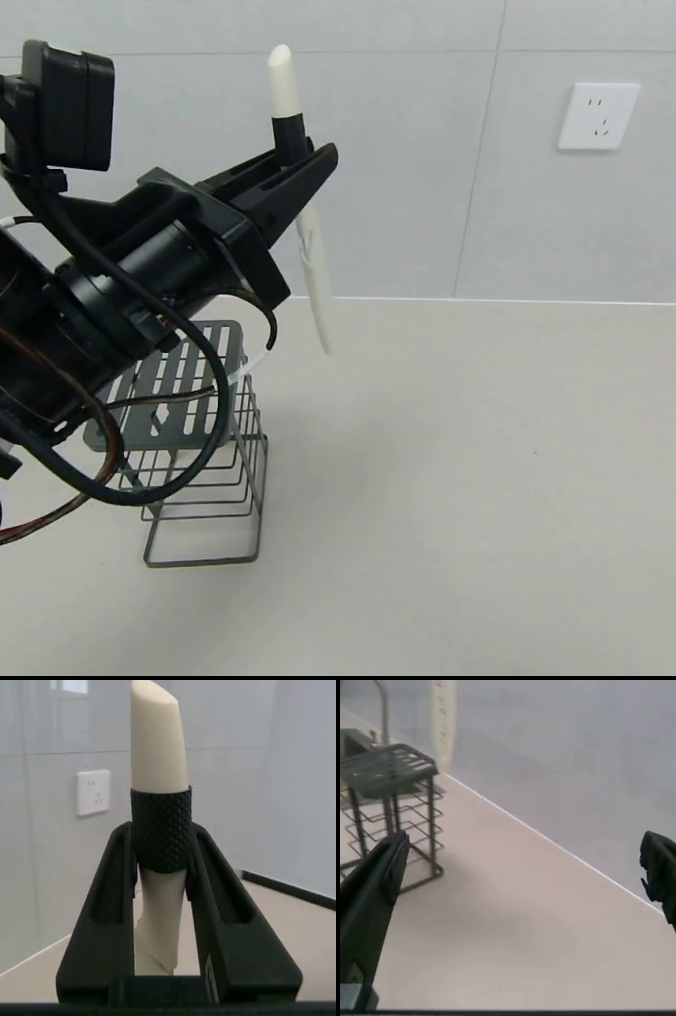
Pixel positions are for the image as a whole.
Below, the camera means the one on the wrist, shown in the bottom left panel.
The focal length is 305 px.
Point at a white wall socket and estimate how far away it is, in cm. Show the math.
Pixel: (92, 791)
Edge pixels: (93, 771), (93, 813)
Span in pixels = 813 - 771 = 42 px
Physical span ≈ 8.4 cm
Distance = focal length * physical span / span in pixels = 305 * 8.4 / 42 = 61.0 cm
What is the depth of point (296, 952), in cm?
67.2
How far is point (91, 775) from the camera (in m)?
0.576
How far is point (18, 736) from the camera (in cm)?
45.0
